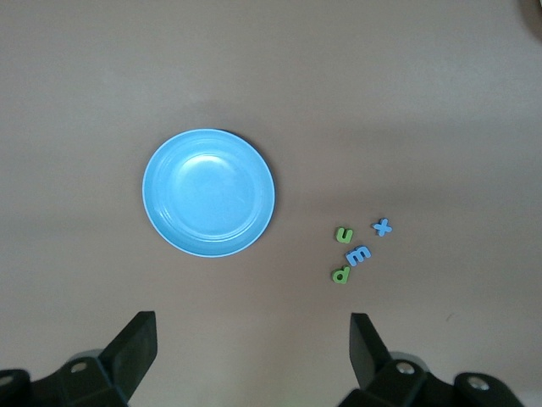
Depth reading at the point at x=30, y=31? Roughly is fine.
456 mm
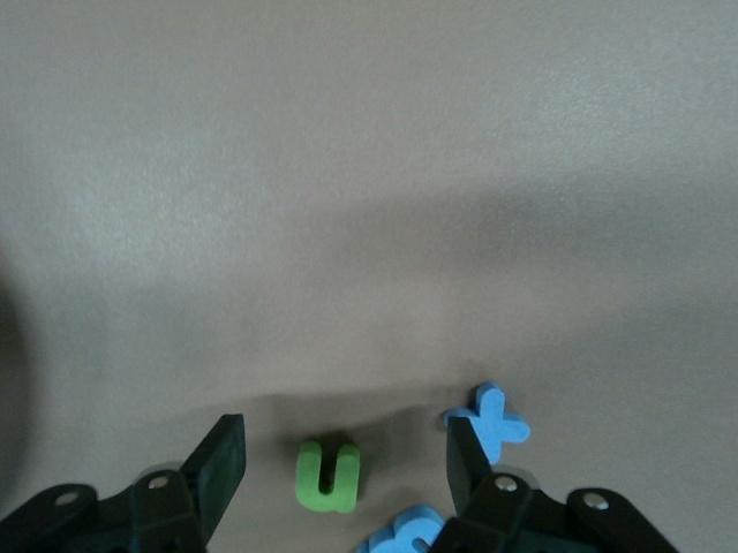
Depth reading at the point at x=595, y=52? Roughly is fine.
150 mm
